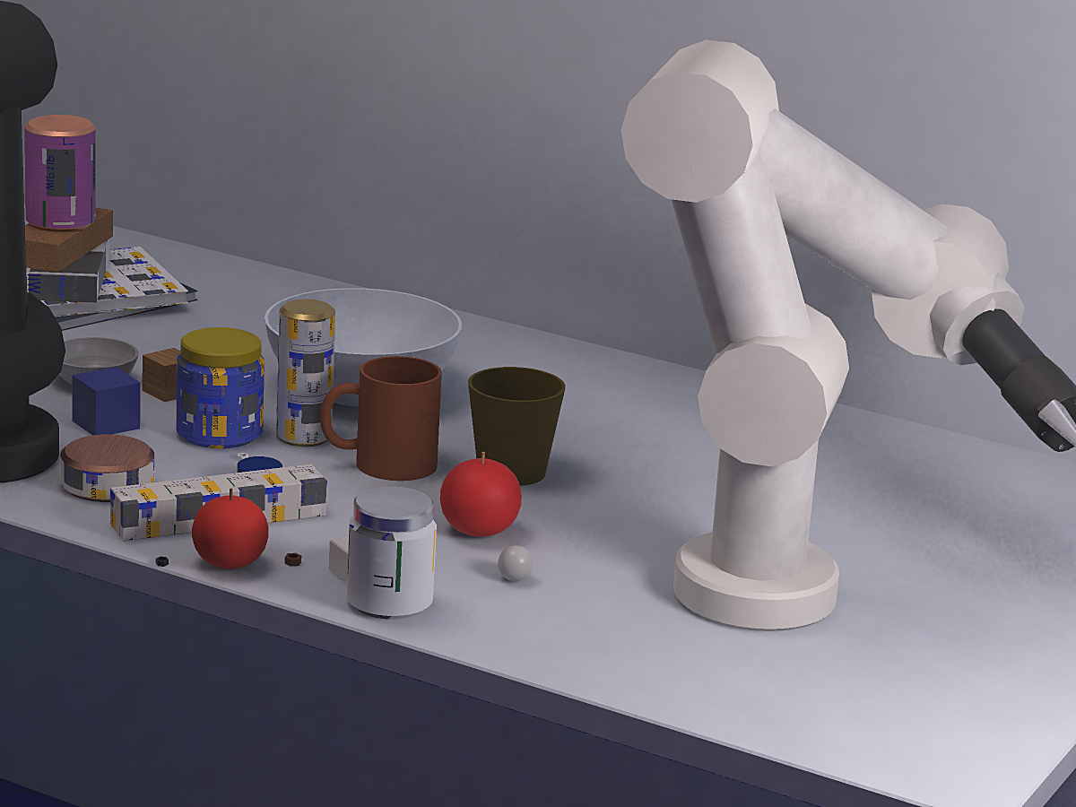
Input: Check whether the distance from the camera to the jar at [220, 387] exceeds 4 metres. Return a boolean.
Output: false
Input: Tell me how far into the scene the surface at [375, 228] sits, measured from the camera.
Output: 3.09 metres
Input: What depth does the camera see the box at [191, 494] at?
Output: 2.46 metres
